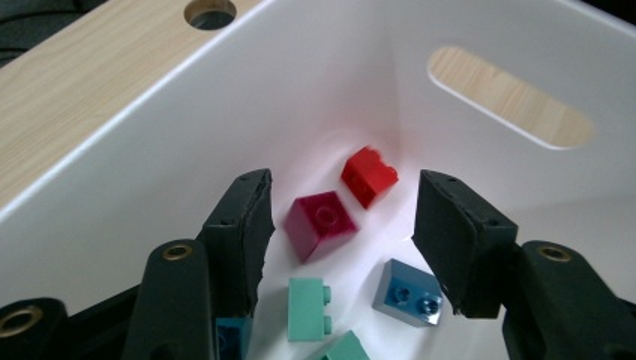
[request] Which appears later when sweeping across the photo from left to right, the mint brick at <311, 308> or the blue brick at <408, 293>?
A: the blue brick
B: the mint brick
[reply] A
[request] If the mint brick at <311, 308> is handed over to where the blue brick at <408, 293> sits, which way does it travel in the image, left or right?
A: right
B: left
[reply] A
